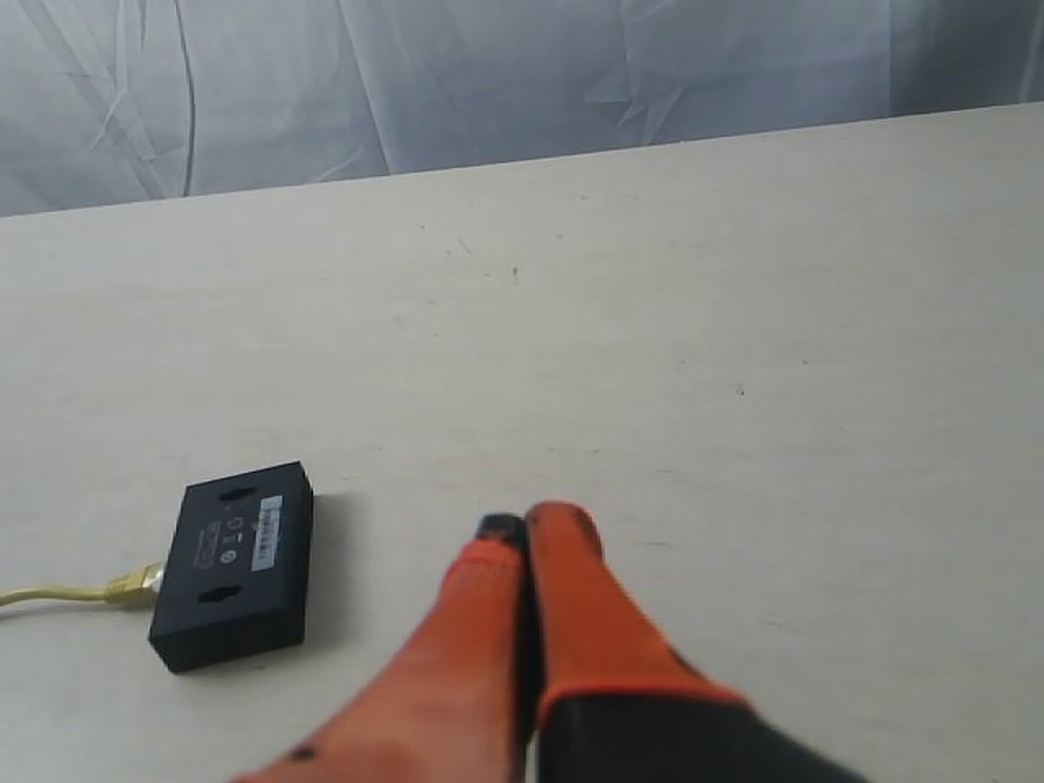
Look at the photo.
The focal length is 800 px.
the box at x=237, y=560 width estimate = 2.3 in
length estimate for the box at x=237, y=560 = 3.3 in
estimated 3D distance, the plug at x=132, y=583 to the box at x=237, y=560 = 2.1 in
